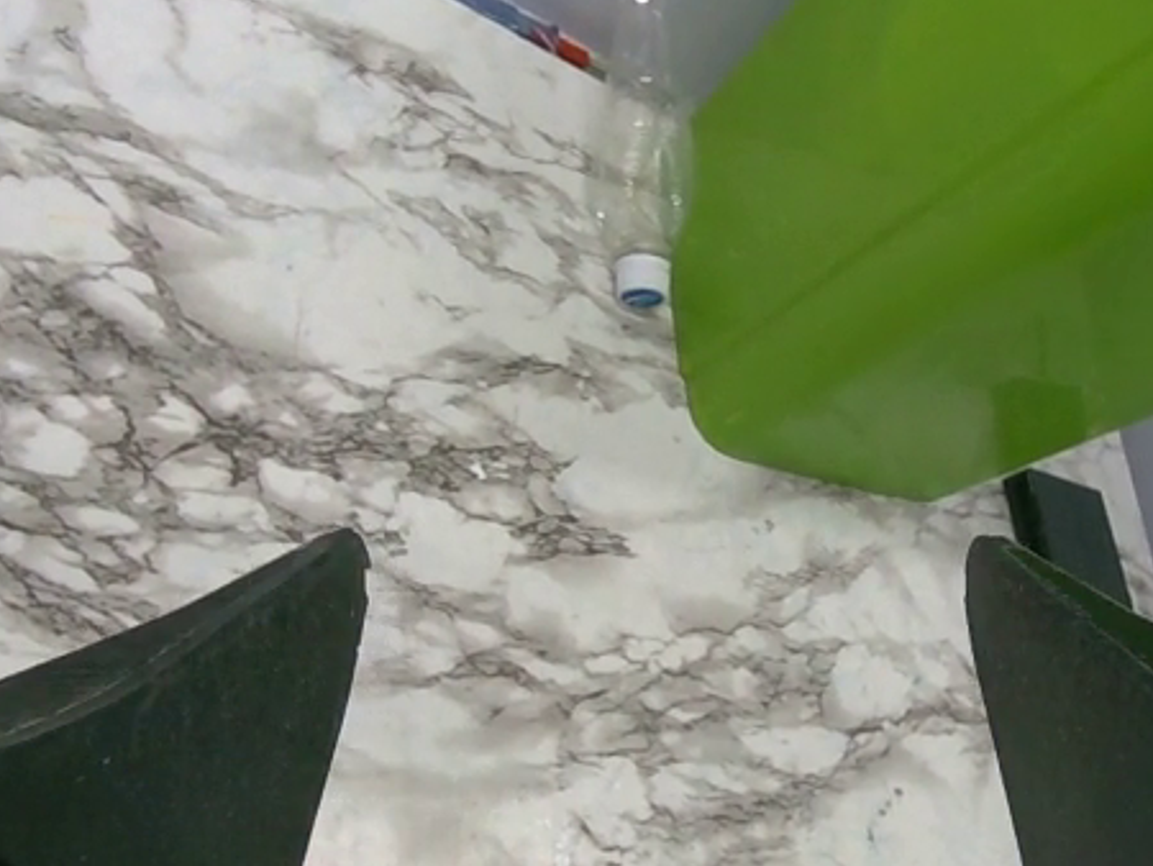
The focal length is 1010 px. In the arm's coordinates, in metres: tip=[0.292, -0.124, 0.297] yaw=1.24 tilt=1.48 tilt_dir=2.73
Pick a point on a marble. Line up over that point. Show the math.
Marble: at (244, 272)
Spot straight below the gripper: (165, 847)
Offset right in the picture ~ -0.032 m (measured in the arm's xy plane; from this camera angle, the point appears right of the landing spot)
Offset up in the picture ~ 0.233 m
Picture right, in the arm's axes = (cos(yaw), sin(yaw)) = (cos(1.24), sin(1.24)) = (0.325, 0.946)
Picture up, in the arm's axes = (-sin(yaw), cos(yaw)) = (-0.946, 0.325)
Move = offset right * picture right + offset up * picture up = -0.032 * (0.325, 0.946) + 0.233 * (-0.946, 0.325) = (-0.231, 0.045) m
New position = tip + move = (0.292, -0.124) + (-0.231, 0.045) = (0.061, -0.079) m
Length of the move = sqrt((-0.231)**2 + 0.045**2) = 0.235 m
Lined up to begin with (within 0.02 m)? 0.235 >= 0.02, so no
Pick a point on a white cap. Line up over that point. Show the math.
White cap: at (641, 272)
Spot straight below the gripper: (165, 847)
Offset right in the picture ~ 0.159 m
Offset up in the picture ~ 0.319 m
Picture right, in the arm's axes = (cos(yaw), sin(yaw)) = (cos(1.24), sin(1.24)) = (0.325, 0.946)
Picture up, in the arm's axes = (-sin(yaw), cos(yaw)) = (-0.946, 0.325)
Move = offset right * picture right + offset up * picture up = 0.159 * (0.325, 0.946) + 0.319 * (-0.946, 0.325) = (-0.250, 0.254) m
New position = tip + move = (0.292, -0.124) + (-0.250, 0.254) = (0.042, 0.130) m
Length of the move = sqrt((-0.250)**2 + 0.254**2) = 0.356 m
Lined up to begin with (within 0.02 m)? 0.356 >= 0.02, so no
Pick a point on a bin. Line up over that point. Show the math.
Bin: at (1138, 114)
Spot straight below the gripper: (165, 847)
Offset right in the picture ~ 0.205 m
Offset up in the picture ~ 0.238 m
Picture right, in the arm's axes = (cos(yaw), sin(yaw)) = (cos(1.24), sin(1.24)) = (0.325, 0.946)
Picture up, in the arm's axes = (-sin(yaw), cos(yaw)) = (-0.946, 0.325)
Move = offset right * picture right + offset up * picture up = 0.205 * (0.325, 0.946) + 0.238 * (-0.946, 0.325) = (-0.159, 0.271) m
New position = tip + move = (0.292, -0.124) + (-0.159, 0.271) = (0.133, 0.147) m
Length of the move = sqrt((-0.159)**2 + 0.271**2) = 0.314 m
Lined up to begin with (within 0.02 m)? 0.314 >= 0.02, so no
